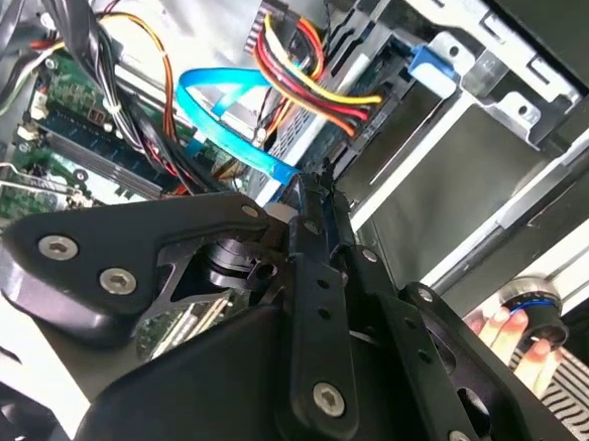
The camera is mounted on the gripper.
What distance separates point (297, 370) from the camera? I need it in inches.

Roughly 2.6 in

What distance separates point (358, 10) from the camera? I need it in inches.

Roughly 8.1 in

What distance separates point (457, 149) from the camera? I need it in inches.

Roughly 9.5 in

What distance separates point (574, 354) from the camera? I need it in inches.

Roughly 27.5 in

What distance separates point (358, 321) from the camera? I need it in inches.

Roughly 4.2 in

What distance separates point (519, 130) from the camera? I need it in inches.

Roughly 6.1 in

